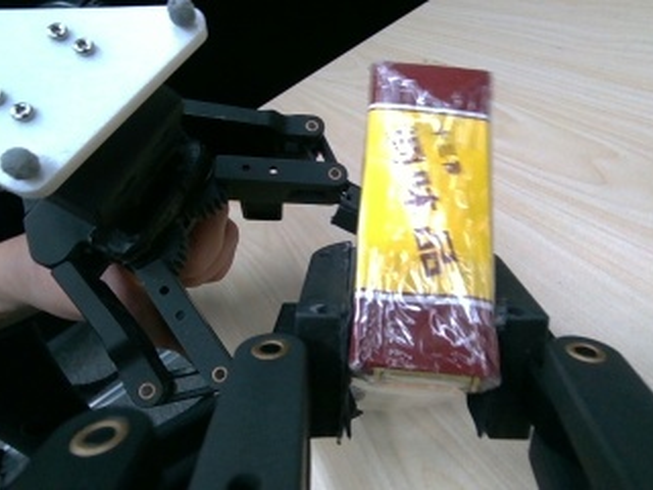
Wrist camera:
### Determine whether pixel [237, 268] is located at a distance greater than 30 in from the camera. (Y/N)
N

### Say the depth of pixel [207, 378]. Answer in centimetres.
Maybe 14.5 cm.

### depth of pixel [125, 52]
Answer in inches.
Roughly 4.5 in from the viewpoint.

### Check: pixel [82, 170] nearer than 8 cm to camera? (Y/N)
N

